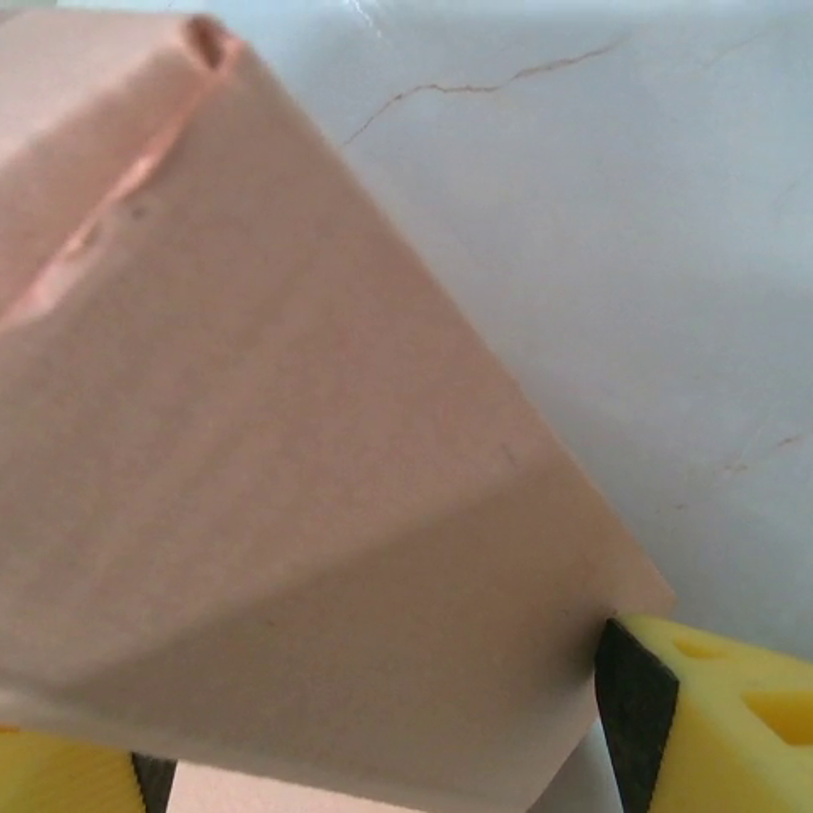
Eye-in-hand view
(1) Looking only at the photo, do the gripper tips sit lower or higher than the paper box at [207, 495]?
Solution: lower
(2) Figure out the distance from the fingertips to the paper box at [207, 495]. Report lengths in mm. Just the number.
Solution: 51
